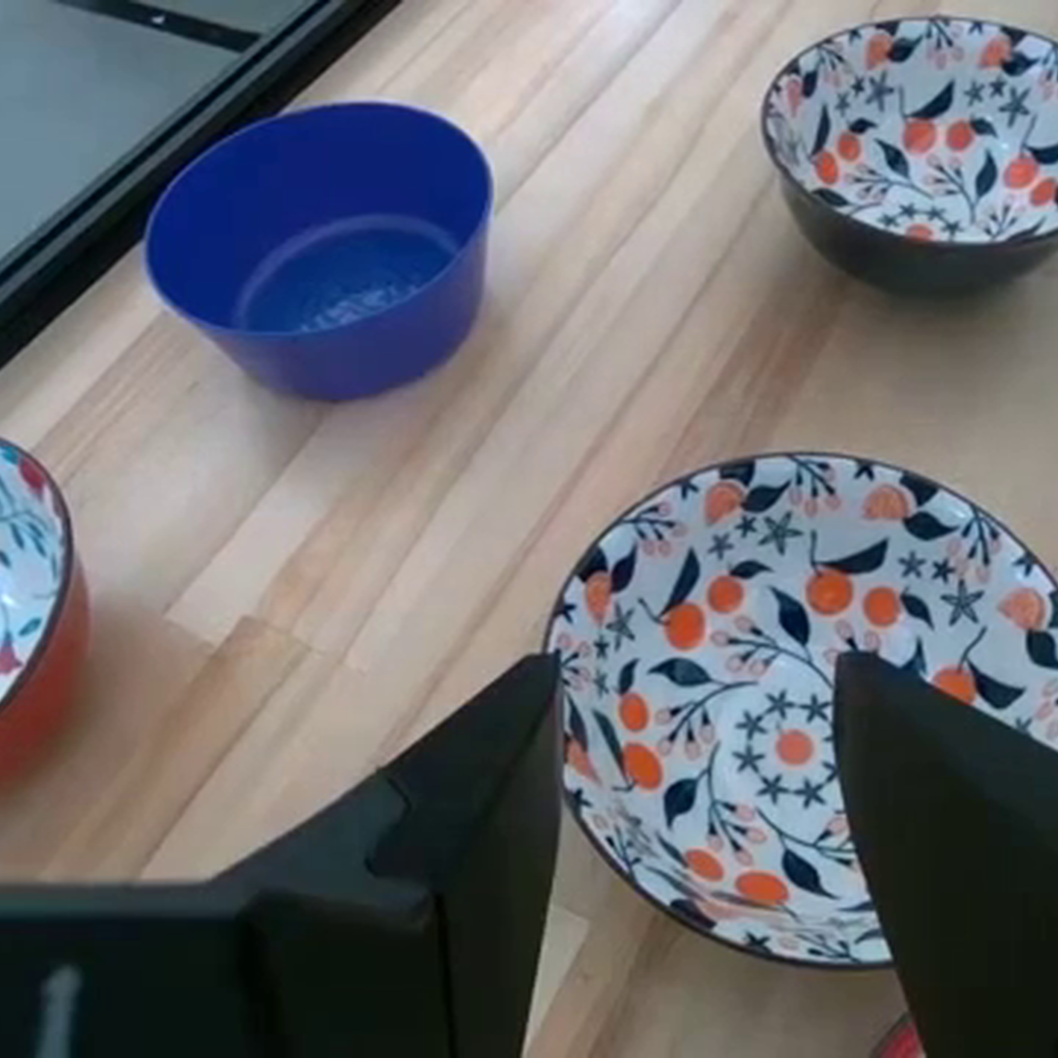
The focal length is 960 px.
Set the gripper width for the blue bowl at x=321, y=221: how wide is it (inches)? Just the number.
4.5
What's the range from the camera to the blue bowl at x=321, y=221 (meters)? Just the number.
0.373
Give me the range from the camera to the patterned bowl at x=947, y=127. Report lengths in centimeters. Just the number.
35.5
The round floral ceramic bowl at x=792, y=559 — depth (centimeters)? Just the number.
25.5
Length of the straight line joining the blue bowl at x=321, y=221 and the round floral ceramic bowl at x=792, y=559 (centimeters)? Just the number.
24.0
